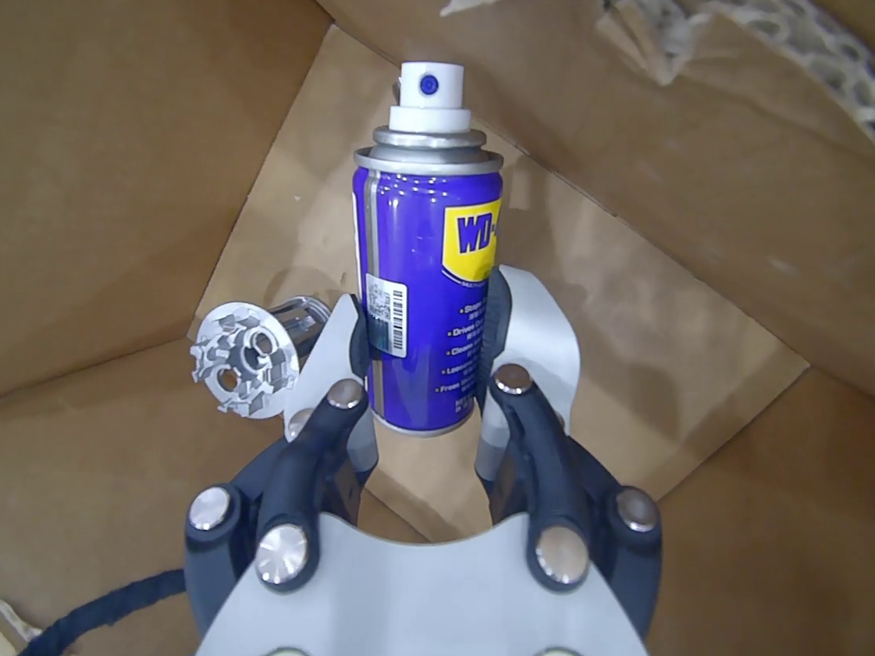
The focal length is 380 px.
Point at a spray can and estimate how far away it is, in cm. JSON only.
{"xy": [429, 186], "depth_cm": 9.1}
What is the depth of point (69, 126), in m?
0.12
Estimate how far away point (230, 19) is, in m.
0.14
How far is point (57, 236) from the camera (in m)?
0.14
